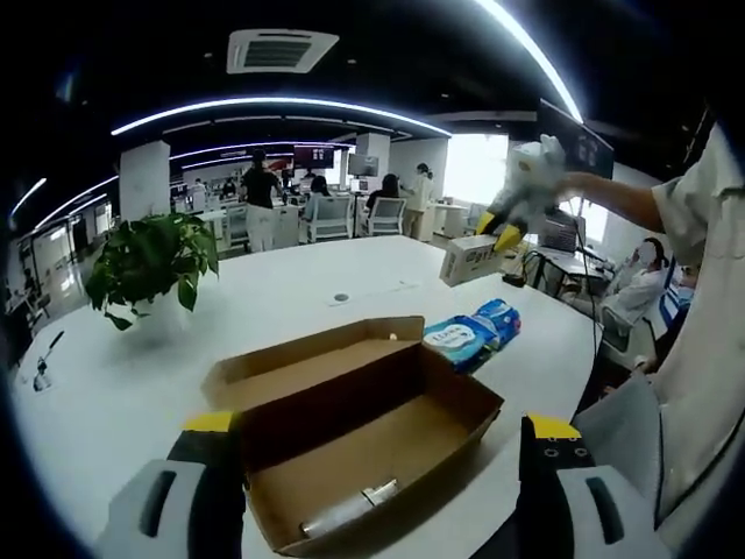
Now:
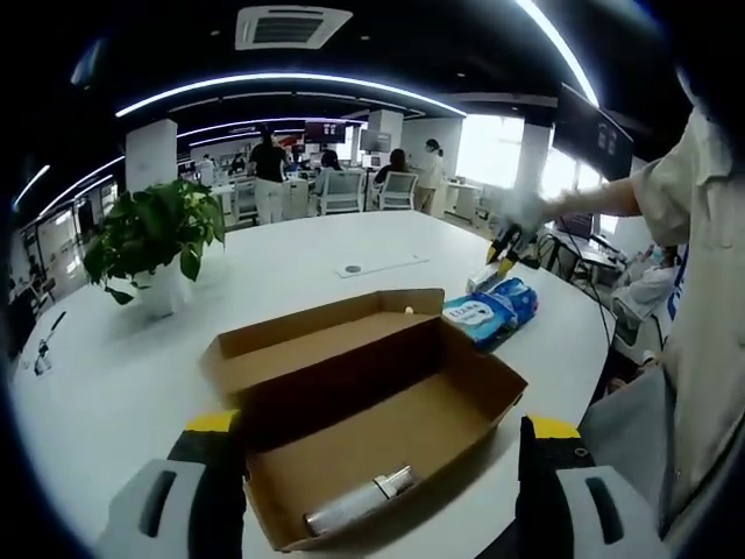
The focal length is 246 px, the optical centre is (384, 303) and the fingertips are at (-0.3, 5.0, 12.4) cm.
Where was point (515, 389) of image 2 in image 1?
[492, 406]
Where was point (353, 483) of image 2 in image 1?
[344, 496]
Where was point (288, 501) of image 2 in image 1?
[285, 512]
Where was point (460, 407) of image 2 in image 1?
[442, 424]
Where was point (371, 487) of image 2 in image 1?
[361, 498]
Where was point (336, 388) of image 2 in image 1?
[328, 410]
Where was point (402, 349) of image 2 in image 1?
[386, 374]
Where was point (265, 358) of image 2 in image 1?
[262, 383]
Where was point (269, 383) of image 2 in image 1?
[266, 406]
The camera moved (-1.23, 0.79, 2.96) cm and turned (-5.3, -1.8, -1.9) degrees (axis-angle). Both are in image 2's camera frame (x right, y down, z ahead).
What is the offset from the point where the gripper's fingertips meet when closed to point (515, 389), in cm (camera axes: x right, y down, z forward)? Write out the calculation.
Match in image 1: (492, 406)
Lens distortion: too large to triangulate
Depth by eye ≈ 24.8 cm
Right of the camera ≈ 15.4 cm
Down from the camera ≈ 10.1 cm
Offset = (right, down, depth) − fingertips = (15.4, 10.1, 24.8) − (-0.3, 5.0, 12.4) = (15.7, 5.1, 12.4) cm
If I closed now, would that point be between the fingertips? no
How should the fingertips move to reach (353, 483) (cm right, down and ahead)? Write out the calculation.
Match in image 1: (344, 496)
Lens distortion: too large to triangulate
Depth by eye ≈ 20.8 cm
Right of the camera ≈ -3.3 cm
Down from the camera ≈ 19.0 cm
Offset = (right, down, depth) − fingertips = (-3.3, 19.0, 20.8) − (-0.3, 5.0, 12.4) = (-3.0, 14.0, 8.4) cm
If I closed now, would that point be between the fingertips? no
